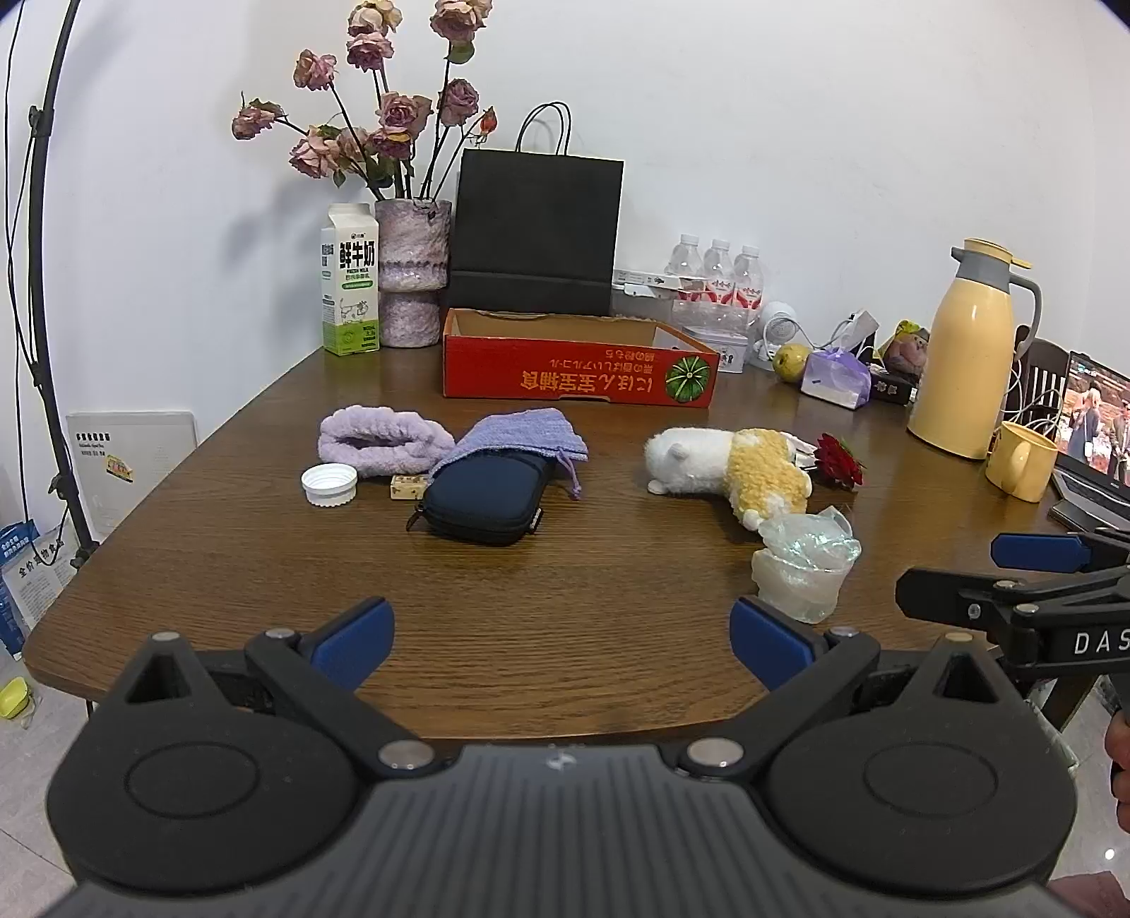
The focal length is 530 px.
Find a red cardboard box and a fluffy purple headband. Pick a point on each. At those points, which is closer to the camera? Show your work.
Red cardboard box: pixel (496, 355), depth ≈ 56.2 cm
Fluffy purple headband: pixel (378, 441), depth ≈ 37.6 cm
Depths: 37.6 < 56.2
Closer to the camera: fluffy purple headband
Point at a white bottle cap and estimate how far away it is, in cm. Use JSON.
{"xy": [331, 486], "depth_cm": 33.9}
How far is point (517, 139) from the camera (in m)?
0.775
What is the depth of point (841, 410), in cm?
72.6
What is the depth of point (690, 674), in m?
0.237
